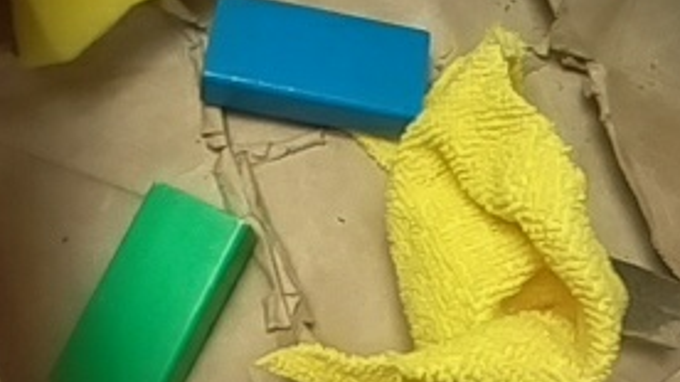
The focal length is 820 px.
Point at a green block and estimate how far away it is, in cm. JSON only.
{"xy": [141, 331], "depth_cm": 21.2}
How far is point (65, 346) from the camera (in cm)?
21.6
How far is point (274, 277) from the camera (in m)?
0.22
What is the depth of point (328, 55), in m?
0.23
